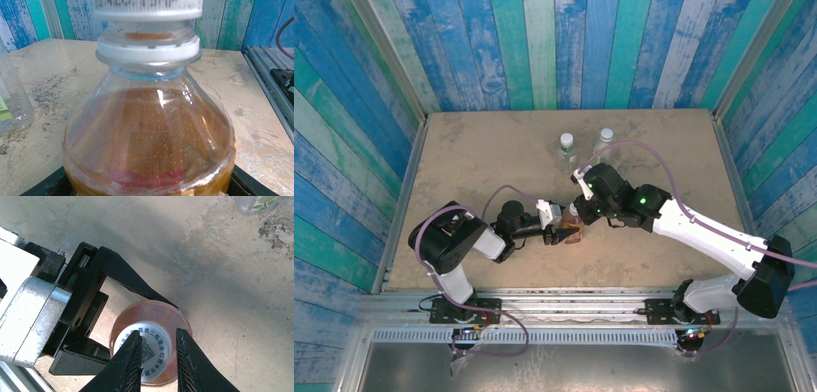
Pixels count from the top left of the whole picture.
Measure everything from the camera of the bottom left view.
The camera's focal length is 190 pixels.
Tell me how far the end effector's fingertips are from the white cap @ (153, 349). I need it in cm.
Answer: Roughly 0.9 cm.
